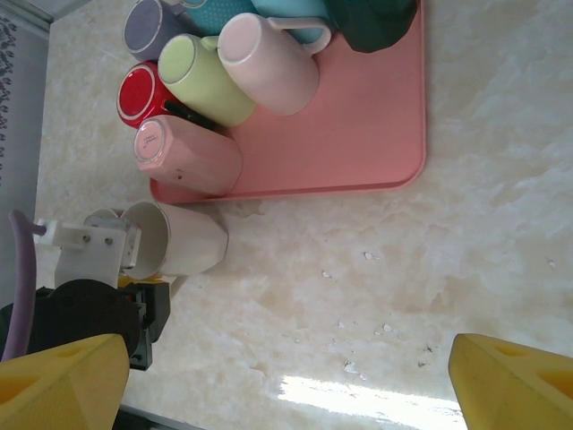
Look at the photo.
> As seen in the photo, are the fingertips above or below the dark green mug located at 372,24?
below
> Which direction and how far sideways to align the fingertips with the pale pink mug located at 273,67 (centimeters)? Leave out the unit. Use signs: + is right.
-1.2
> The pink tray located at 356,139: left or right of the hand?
right
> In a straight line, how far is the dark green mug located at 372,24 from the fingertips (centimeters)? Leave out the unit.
34.3
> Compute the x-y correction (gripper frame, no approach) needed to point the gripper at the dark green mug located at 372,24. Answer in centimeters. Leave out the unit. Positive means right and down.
[8.5, -9.5]
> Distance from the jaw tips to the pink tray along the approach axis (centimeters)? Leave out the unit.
30.9
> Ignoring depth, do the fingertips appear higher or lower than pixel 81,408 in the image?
higher
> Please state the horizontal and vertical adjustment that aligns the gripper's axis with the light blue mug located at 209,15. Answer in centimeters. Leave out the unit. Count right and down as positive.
[-8.2, -10.6]
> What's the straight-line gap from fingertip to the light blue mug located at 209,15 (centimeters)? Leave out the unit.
38.9
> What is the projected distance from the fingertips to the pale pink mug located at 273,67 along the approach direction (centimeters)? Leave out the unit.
30.9
